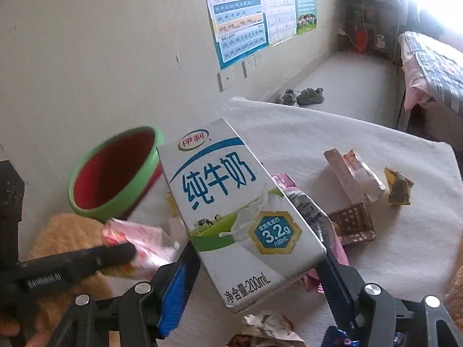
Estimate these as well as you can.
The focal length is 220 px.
Question: Reading the image from left to right, which do you come to first, the brown packet at (353,226) or the pinkish wrapper?
A. the brown packet
B. the pinkish wrapper
Answer: B

Question: A vertical partition drawn in the image halfway between the pale sachet at (357,175) and the pinkish wrapper splits the picture in two. Which part holds the pinkish wrapper: right or left?
A. left
B. right
Answer: A

Question: Subtracting the camera distance of the pinkish wrapper from that of the pale sachet at (357,175), is the result negative or positive?
A. positive
B. negative
Answer: A

Question: Suppose you trimmed away the left half of the picture. Would most of the pale sachet at (357,175) remain?
A. no
B. yes
Answer: B

